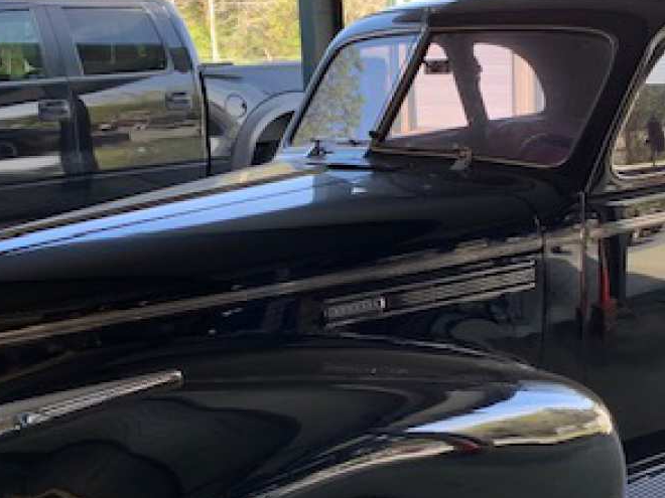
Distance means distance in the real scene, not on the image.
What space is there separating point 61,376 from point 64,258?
16.0 inches

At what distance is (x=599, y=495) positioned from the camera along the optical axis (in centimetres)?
264

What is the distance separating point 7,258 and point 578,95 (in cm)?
174

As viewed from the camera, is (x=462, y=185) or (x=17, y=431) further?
(x=462, y=185)

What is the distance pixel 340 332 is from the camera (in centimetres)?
274

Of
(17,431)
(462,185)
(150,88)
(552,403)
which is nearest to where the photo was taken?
(17,431)

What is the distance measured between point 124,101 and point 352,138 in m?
4.33

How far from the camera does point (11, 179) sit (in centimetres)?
743

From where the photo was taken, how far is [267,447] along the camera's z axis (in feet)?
7.09

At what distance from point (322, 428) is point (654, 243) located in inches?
58.9

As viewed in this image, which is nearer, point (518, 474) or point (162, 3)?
point (518, 474)

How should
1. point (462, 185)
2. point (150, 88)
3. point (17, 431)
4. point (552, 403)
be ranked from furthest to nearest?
1. point (150, 88)
2. point (462, 185)
3. point (552, 403)
4. point (17, 431)

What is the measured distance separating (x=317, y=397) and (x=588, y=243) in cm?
120

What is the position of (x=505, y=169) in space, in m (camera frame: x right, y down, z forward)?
(0.53, -0.24, 3.32)

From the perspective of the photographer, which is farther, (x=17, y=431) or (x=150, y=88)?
(x=150, y=88)

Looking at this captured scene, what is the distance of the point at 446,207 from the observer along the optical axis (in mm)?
3021

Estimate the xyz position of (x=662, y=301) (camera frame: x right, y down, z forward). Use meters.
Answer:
(1.03, 0.16, 3.33)

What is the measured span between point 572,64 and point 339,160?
0.83 meters

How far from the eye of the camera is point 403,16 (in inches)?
157

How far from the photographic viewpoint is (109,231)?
2.82 meters

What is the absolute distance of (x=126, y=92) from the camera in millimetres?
7837

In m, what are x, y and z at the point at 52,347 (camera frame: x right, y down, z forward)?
(-0.61, 0.22, 2.40)

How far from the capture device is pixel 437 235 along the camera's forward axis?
2925 mm
